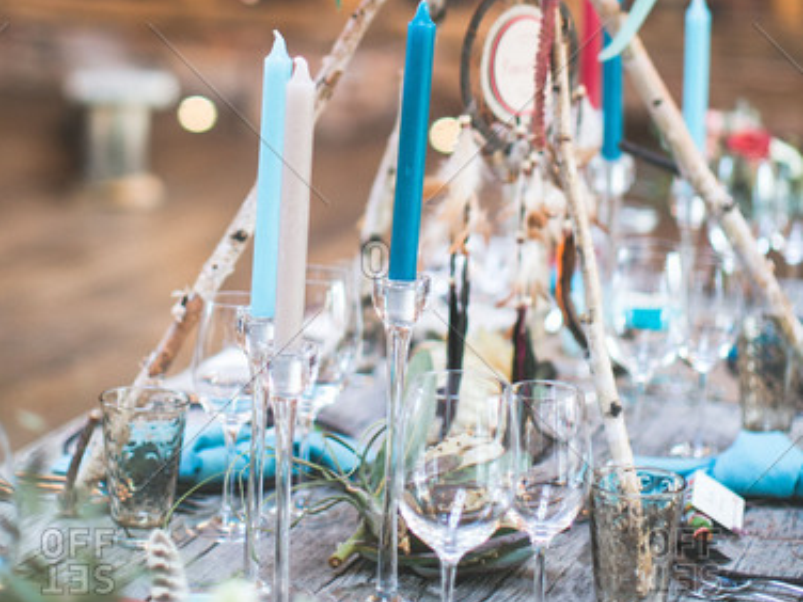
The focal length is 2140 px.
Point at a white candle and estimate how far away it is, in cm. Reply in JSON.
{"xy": [295, 208], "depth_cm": 168.0}
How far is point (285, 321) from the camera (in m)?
1.68
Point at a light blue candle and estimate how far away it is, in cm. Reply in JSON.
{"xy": [270, 178], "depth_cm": 171.3}
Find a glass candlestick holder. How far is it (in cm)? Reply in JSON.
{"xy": [400, 340], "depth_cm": 172.2}
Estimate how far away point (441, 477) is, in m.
1.63
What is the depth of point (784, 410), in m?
2.12
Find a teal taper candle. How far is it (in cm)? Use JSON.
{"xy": [413, 146], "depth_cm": 168.8}
